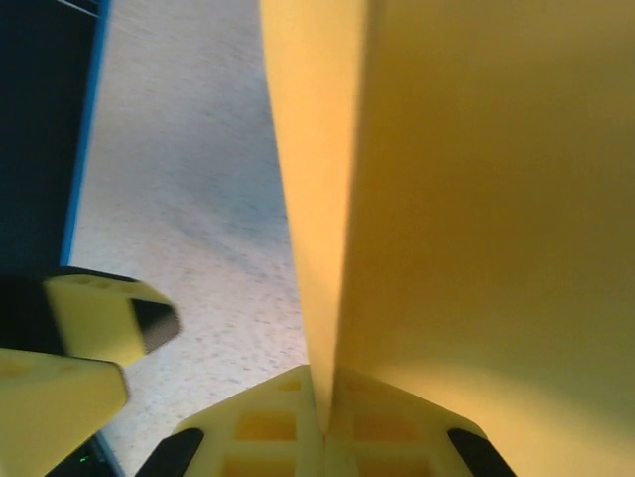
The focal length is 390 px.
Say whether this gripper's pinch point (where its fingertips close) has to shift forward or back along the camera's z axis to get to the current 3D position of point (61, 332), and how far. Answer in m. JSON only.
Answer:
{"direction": "forward", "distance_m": 0.087}

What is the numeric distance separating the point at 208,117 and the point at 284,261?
16.4 centimetres

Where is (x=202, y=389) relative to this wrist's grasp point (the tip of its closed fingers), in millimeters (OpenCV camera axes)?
(-97, 86, 227)

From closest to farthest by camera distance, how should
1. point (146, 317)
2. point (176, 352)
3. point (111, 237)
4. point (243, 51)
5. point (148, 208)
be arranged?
1. point (146, 317)
2. point (243, 51)
3. point (176, 352)
4. point (148, 208)
5. point (111, 237)

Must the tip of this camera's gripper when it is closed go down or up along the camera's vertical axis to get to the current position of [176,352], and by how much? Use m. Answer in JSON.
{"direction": "down", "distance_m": 0.065}

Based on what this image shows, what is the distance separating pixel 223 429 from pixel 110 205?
500 millimetres

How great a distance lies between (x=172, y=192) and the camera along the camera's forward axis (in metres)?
0.378

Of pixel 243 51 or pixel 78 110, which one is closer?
pixel 243 51

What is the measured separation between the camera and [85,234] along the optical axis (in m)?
0.548

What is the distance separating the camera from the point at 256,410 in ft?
0.228

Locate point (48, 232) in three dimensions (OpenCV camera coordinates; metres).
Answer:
(-0.437, -0.017, 0.620)

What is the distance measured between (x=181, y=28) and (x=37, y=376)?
38.2 cm

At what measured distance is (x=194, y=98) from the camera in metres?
0.360

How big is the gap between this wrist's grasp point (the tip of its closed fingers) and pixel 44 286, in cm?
15.4

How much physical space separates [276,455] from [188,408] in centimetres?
31.6

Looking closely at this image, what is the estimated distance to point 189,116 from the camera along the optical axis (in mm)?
366

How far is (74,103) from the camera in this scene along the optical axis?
1.967 feet

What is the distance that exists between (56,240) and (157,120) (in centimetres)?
36.2

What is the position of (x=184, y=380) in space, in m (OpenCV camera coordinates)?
(-0.119, 0.121, 0.340)

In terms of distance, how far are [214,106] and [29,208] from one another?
1.468ft

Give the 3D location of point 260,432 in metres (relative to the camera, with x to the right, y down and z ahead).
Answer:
(-0.011, 0.035, 0.071)

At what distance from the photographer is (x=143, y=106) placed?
17.29 inches

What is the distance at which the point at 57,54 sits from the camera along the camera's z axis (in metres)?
0.570

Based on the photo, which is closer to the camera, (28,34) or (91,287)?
(91,287)

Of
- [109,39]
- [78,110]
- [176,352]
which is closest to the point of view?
[176,352]

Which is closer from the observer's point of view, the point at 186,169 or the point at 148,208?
the point at 186,169

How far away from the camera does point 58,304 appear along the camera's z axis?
0.179 meters
